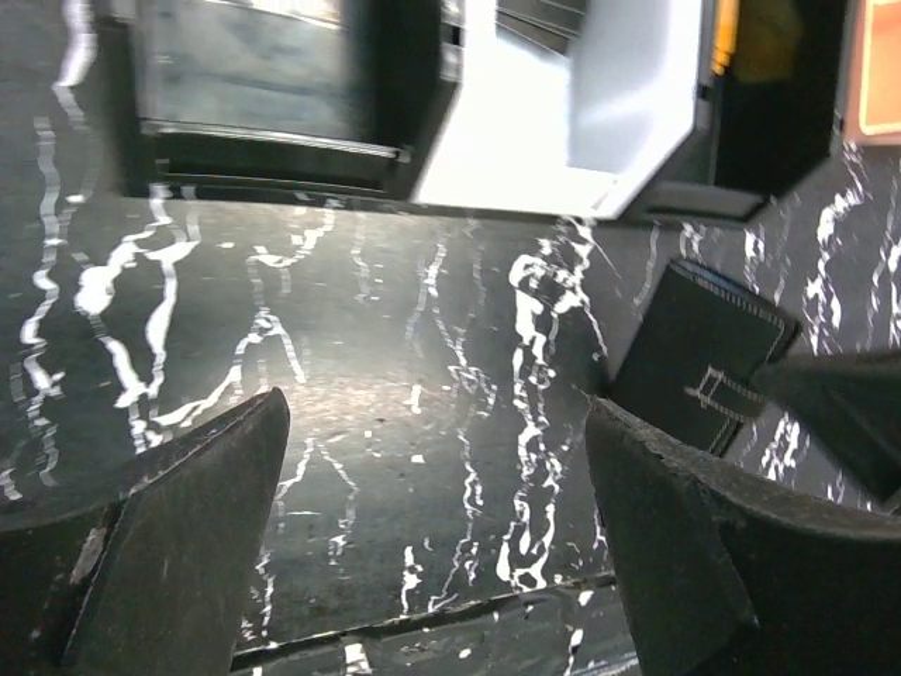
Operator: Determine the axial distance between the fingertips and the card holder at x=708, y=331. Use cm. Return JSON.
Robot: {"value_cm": 11.2}
